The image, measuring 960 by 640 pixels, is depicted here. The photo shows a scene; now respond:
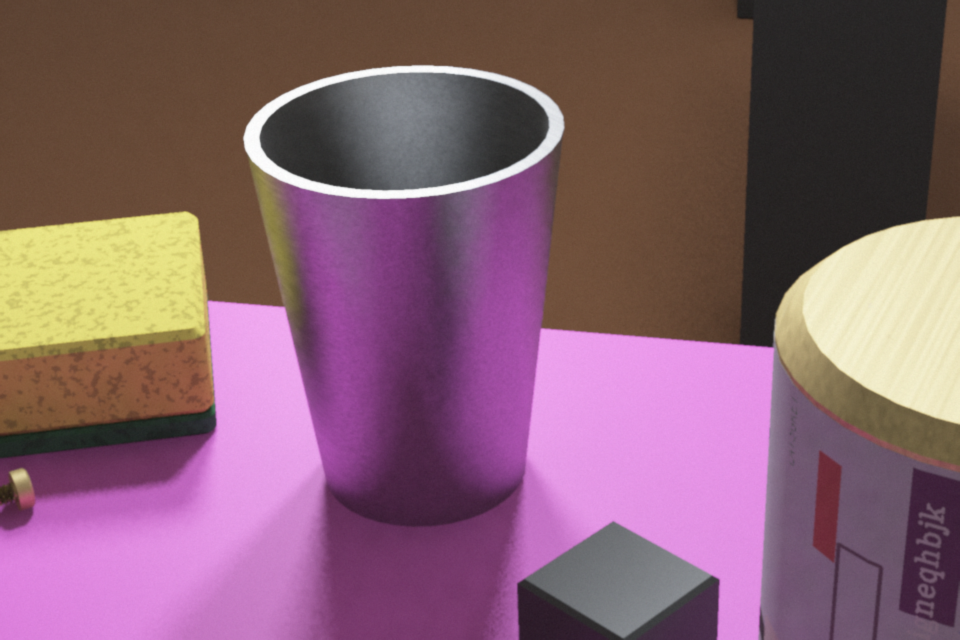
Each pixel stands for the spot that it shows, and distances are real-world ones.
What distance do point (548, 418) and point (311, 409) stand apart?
6.7 centimetres

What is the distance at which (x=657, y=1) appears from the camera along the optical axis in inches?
98.84

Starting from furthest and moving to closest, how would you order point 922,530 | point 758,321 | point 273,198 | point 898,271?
point 758,321 > point 273,198 > point 898,271 > point 922,530

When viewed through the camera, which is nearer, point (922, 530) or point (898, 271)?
point (922, 530)

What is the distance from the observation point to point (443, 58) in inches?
92.76

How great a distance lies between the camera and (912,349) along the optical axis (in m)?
0.263

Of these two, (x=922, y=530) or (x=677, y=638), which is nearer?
(x=922, y=530)

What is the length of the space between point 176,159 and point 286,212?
5.825 feet

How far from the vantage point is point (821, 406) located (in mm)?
258

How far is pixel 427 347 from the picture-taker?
0.383 meters

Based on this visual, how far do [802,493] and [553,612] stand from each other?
8.9 centimetres

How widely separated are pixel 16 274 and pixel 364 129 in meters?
0.107

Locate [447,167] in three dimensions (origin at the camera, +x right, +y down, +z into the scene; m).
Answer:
(-0.008, -0.036, 0.425)

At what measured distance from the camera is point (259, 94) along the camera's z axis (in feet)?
7.459

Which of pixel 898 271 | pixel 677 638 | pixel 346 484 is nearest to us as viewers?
pixel 898 271

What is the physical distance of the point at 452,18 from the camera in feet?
8.143

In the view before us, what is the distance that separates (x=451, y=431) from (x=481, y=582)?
34 millimetres

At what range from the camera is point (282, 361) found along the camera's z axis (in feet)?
1.572

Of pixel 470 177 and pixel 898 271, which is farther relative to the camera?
pixel 470 177

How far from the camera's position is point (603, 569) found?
0.352 m

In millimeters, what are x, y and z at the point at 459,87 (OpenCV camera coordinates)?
(-5, -54, 416)

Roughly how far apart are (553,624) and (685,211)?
1624 mm

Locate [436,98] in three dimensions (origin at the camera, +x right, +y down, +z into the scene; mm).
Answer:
(-10, -51, 419)
